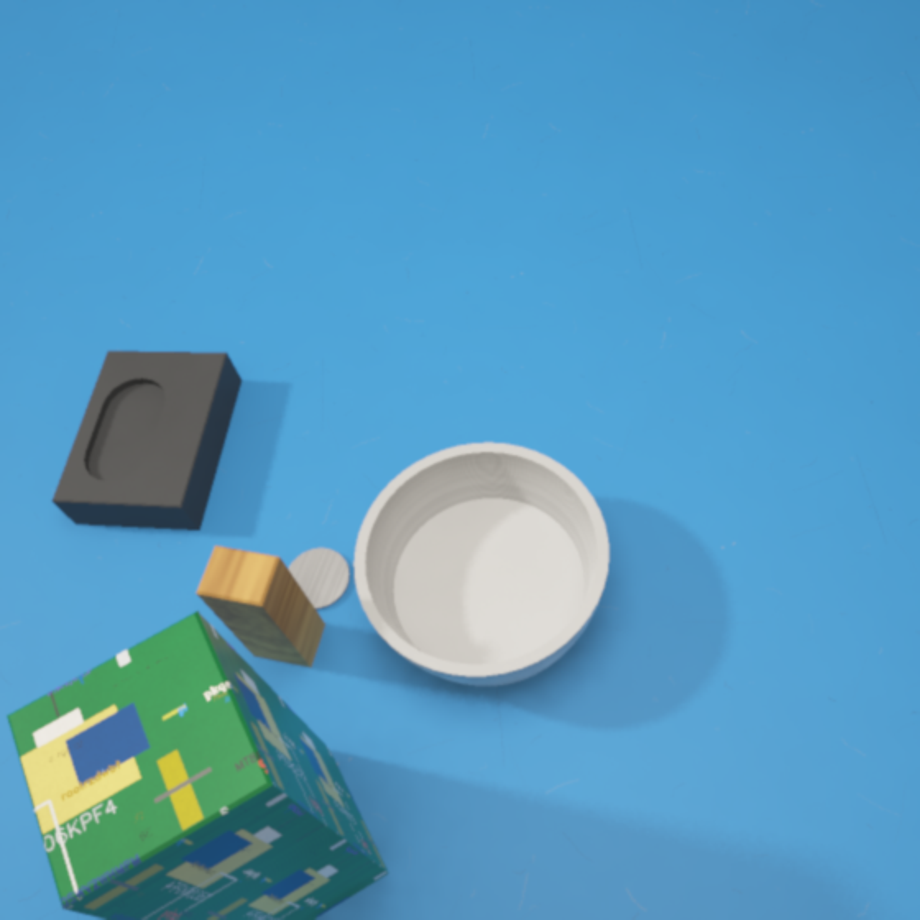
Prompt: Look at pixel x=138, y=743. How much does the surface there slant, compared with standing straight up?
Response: 90°.

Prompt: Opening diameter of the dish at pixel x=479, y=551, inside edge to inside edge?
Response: 7.6 cm.

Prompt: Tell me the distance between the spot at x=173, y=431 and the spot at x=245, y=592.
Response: 10.7 cm.

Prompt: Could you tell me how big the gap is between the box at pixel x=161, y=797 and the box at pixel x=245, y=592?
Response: 2.9 cm.

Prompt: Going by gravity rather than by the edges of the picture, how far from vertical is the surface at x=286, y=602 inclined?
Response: 0°.

